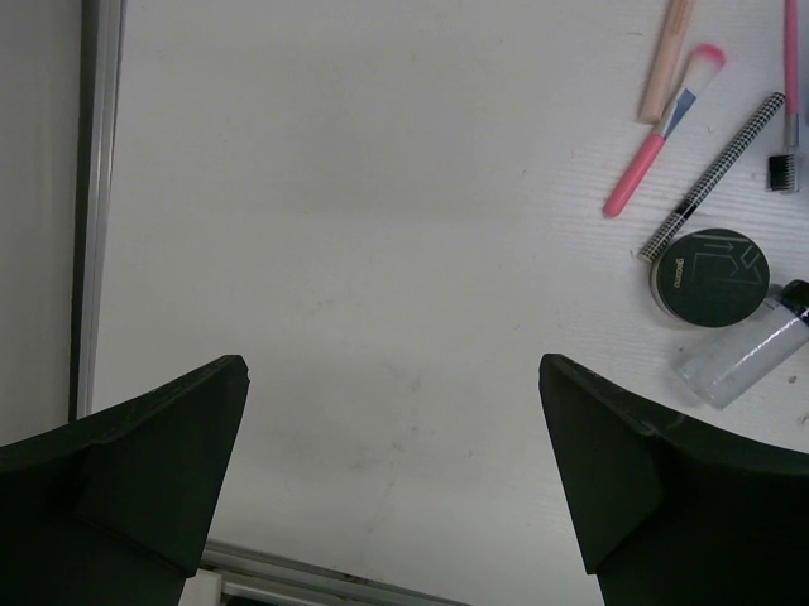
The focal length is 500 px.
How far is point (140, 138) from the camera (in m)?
0.407
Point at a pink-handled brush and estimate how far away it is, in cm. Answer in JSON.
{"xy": [705, 63], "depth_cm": 32.1}
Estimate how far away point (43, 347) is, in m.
0.477
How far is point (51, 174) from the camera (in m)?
0.462
